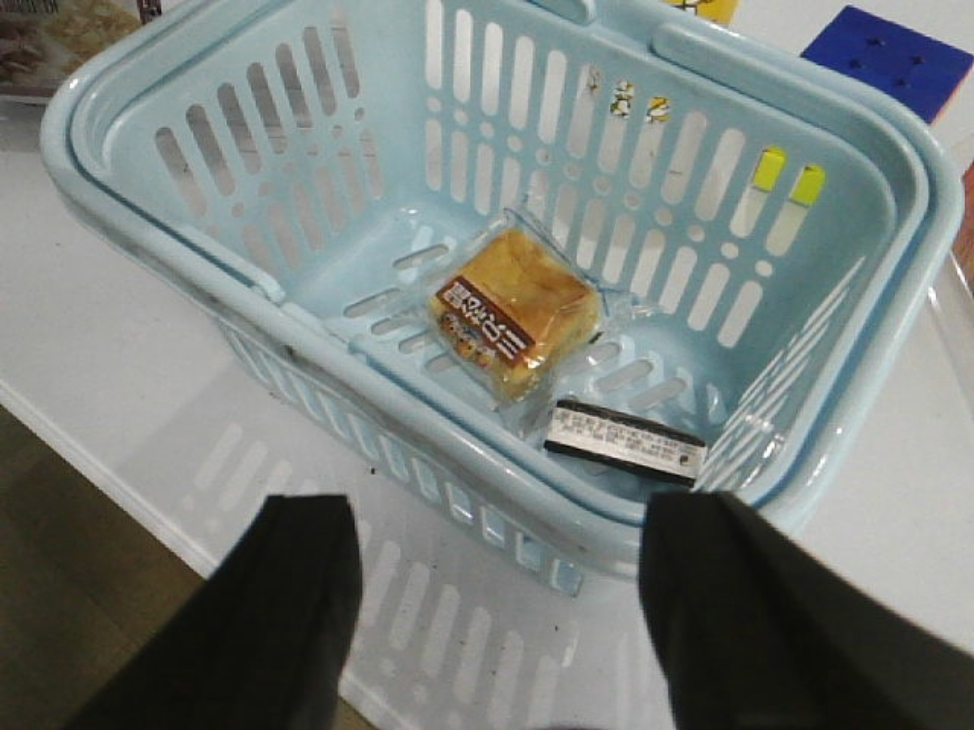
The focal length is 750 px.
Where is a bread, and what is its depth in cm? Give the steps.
Pixel: (515, 311)
Endpoints: (467, 361), (564, 264)
Span in pixels = √((564 - 467)² + (361 - 264)²) = 137 px
Physical span ≈ 7.6 cm
Distance from the camera = focal length · physical span / span in pixels = 750 · 7.6 / 137 = 41.6 cm
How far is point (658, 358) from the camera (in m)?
0.447
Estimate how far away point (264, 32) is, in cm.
35.2
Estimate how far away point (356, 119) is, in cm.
43.4
